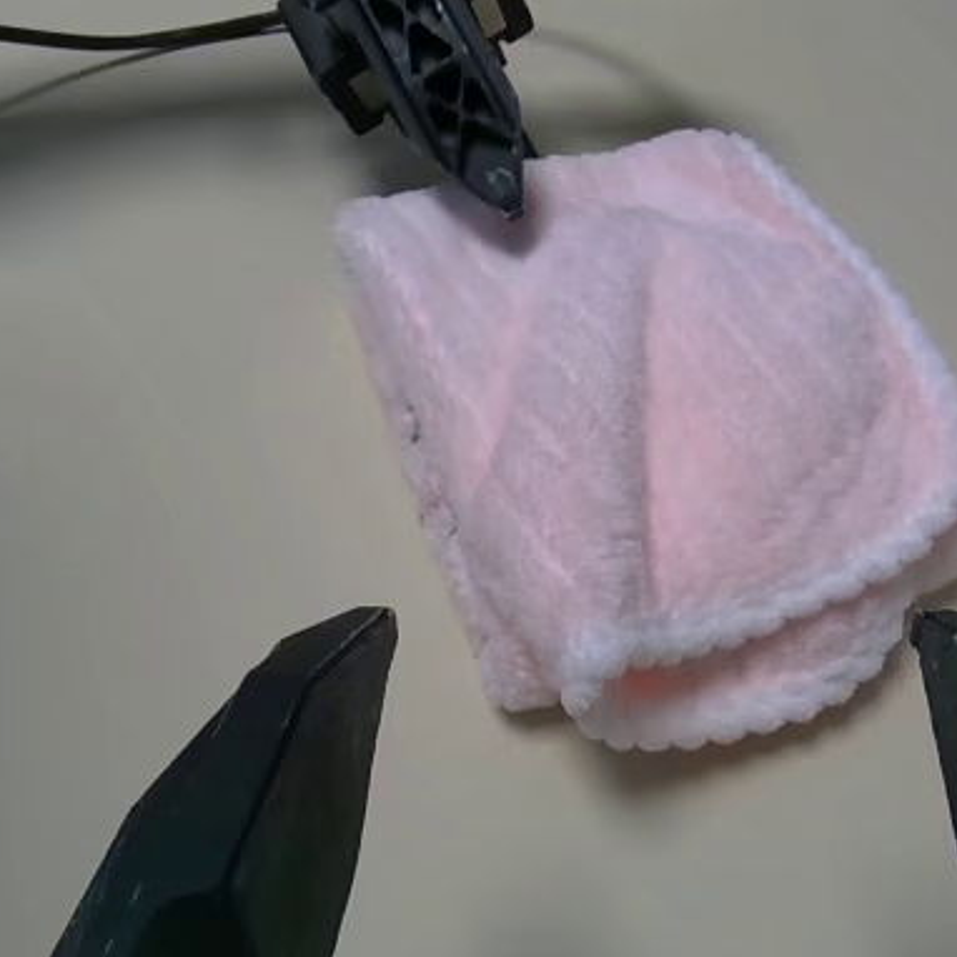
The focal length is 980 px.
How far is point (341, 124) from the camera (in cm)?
34.7
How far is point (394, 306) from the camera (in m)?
0.264
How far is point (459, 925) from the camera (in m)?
0.179
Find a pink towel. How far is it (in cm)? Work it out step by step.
Location: (687, 432)
Opposite edges: (419, 505), (943, 362)
Span in the image = sqrt((943 - 419)^2 + (505 - 362)^2) = 543 px
Real span ≈ 13.9 cm
Distance from the camera = focal length * real span / span in the image = 980 * 13.9 / 543 = 25.1 cm
